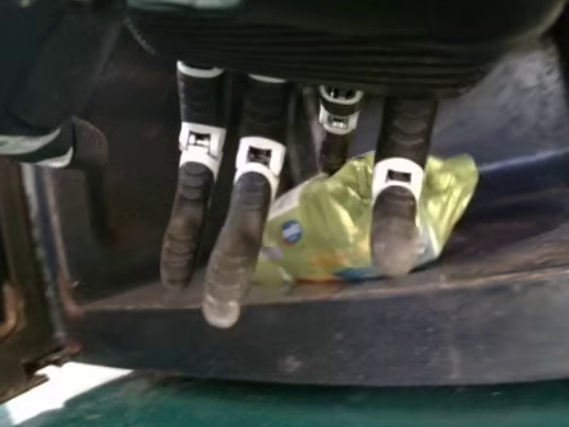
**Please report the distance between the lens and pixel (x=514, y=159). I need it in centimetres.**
36.2 cm.

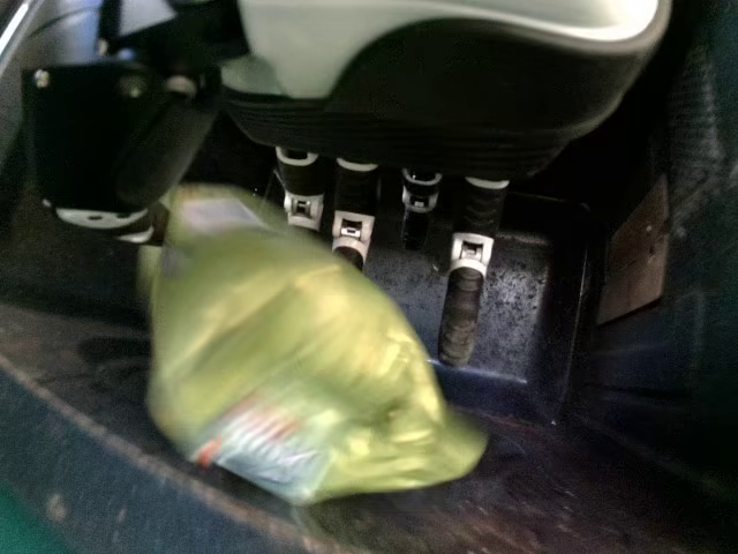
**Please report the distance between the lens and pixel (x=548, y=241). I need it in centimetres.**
32.5 cm.

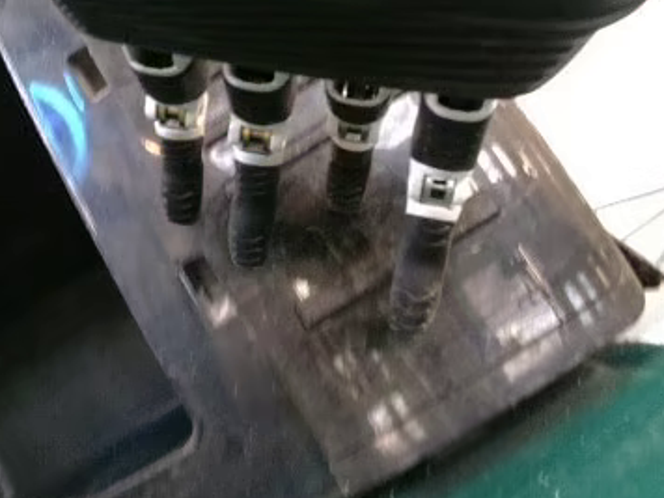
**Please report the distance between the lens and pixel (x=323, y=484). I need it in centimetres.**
19.1 cm.

